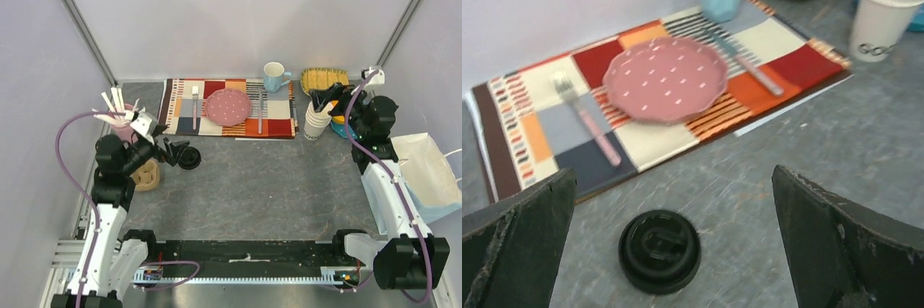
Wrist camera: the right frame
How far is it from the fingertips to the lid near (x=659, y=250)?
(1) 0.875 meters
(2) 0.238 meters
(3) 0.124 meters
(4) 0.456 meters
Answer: (2) 0.238 meters
